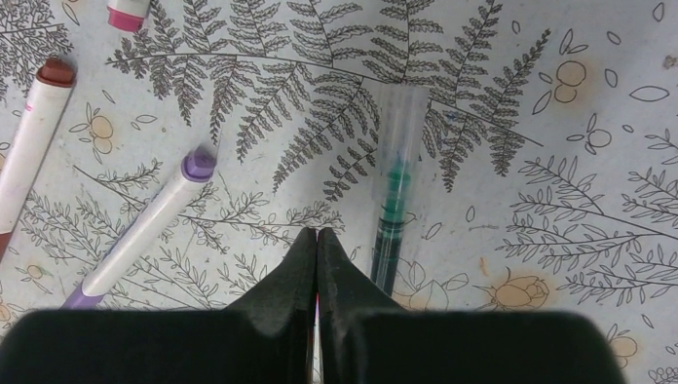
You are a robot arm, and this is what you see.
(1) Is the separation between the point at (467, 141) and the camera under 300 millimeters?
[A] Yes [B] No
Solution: [A]
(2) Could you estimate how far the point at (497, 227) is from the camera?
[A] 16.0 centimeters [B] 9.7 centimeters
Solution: [A]
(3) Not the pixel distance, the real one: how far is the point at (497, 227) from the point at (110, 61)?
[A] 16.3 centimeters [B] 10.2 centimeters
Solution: [A]
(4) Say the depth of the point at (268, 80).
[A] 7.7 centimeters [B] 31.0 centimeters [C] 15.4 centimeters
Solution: [C]
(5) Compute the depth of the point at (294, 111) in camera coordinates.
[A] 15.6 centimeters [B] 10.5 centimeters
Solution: [A]
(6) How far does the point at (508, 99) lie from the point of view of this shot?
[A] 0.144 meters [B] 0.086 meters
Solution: [A]
